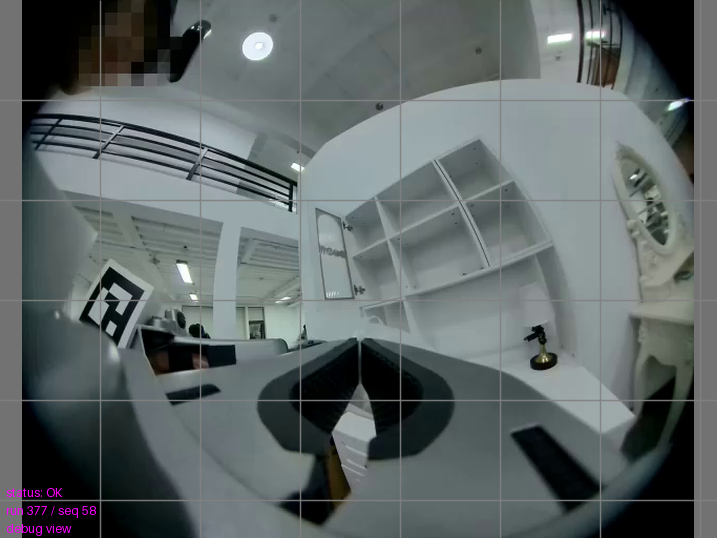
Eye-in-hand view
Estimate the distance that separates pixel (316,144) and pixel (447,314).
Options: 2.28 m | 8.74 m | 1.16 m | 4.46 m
4.46 m
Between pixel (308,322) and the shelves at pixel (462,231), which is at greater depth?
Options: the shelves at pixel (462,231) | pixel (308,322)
pixel (308,322)
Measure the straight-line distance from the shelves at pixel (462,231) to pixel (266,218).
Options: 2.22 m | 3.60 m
2.22 m
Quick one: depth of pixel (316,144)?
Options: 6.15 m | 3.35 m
3.35 m
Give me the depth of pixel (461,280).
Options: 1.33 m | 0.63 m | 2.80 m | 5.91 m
0.63 m
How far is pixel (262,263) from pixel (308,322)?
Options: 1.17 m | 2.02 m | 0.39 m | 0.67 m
2.02 m
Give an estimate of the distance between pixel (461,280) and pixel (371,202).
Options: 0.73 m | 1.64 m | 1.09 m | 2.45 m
0.73 m
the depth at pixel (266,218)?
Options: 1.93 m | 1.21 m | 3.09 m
1.93 m
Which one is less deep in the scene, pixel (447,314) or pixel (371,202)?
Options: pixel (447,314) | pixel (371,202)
pixel (447,314)
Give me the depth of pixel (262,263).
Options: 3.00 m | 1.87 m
3.00 m
